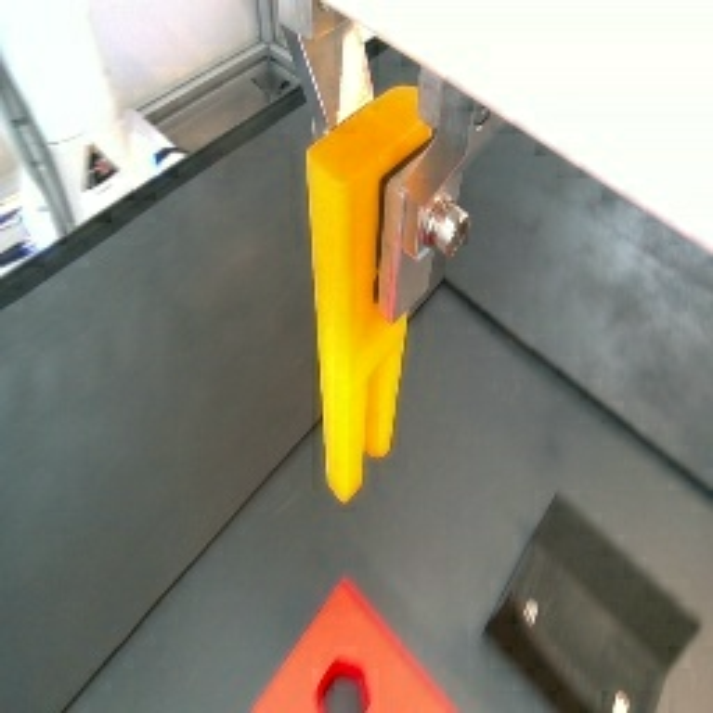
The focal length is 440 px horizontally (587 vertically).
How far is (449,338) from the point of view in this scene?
1.654 feet

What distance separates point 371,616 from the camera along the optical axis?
0.317 metres

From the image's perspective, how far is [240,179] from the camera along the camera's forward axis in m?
0.395

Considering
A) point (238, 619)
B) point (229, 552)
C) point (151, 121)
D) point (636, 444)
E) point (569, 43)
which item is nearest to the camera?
point (569, 43)

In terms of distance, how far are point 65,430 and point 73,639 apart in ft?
0.397

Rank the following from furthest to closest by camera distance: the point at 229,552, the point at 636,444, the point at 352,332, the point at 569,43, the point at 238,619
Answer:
1. the point at 636,444
2. the point at 229,552
3. the point at 238,619
4. the point at 352,332
5. the point at 569,43

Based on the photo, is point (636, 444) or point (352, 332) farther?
point (636, 444)

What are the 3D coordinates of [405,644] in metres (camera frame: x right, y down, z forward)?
(0.046, 0.175, 0.354)

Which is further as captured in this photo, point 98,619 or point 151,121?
point 151,121

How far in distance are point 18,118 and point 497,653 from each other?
0.547m

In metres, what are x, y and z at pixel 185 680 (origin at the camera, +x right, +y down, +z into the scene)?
(-0.129, 0.191, 0.341)

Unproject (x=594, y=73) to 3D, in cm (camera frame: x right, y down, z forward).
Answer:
(3.7, -3.2, 6.5)

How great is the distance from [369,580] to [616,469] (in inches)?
10.25

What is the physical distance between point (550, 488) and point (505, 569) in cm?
8.1

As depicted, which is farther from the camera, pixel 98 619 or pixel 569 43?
pixel 98 619

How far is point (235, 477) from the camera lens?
398 millimetres

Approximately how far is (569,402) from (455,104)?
1.413 ft

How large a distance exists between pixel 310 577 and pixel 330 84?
0.327 m

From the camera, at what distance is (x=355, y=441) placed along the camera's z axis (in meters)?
0.199

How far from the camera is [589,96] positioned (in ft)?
0.218

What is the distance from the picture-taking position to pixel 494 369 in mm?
485

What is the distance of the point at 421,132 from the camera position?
4.98 inches

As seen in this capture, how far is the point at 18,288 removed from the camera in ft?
1.036
